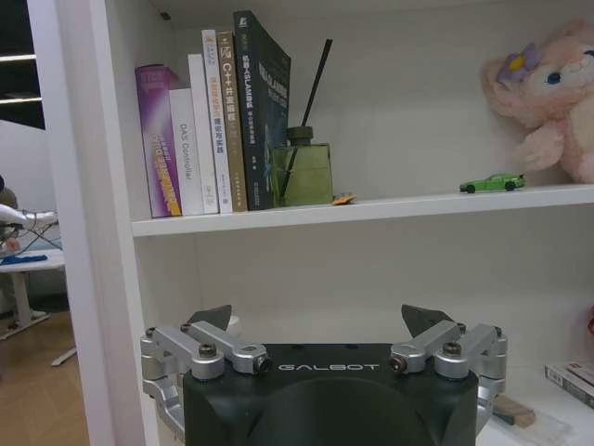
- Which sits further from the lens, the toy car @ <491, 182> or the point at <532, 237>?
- the point at <532, 237>
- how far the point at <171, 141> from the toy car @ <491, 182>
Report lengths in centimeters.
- ~43.8 cm
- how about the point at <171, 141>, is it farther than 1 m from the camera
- no
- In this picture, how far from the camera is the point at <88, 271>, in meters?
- ~0.700 m
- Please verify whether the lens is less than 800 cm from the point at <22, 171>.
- yes
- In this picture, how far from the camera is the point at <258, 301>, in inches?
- ~27.5 in
